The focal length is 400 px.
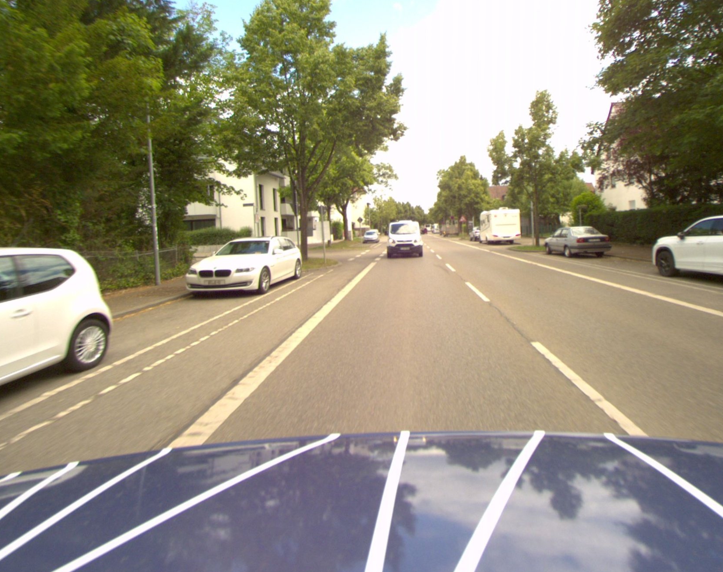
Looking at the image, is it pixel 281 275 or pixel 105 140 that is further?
pixel 281 275

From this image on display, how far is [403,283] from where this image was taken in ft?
39.6

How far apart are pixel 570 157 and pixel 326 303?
65.6 ft

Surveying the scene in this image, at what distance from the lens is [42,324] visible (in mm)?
4616

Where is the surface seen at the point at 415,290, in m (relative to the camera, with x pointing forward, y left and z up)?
(10.70, -1.53, -0.10)

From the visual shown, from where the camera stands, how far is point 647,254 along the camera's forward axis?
16136 mm

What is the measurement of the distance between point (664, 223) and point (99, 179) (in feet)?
68.3

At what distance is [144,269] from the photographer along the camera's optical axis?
12.4 meters

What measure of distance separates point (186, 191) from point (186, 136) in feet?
7.22

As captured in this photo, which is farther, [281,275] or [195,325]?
[281,275]

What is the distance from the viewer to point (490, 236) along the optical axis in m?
31.4

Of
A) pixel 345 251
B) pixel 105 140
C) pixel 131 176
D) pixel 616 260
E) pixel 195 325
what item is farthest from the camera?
pixel 345 251

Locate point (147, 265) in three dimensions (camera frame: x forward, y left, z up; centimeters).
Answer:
(1244, 612, 69)

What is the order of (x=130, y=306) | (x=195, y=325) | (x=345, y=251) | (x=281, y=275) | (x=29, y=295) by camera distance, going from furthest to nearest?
(x=345, y=251) → (x=281, y=275) → (x=130, y=306) → (x=195, y=325) → (x=29, y=295)

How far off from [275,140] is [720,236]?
15311 millimetres

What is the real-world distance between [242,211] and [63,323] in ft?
100

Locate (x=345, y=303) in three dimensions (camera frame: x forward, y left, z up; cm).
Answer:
(951, 30, -37)

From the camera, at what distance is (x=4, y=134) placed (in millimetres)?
7107

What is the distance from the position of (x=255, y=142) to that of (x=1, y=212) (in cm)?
840

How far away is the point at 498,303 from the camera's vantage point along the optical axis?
8.46 meters

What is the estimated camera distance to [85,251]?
11325 millimetres

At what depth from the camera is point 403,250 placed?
20899mm
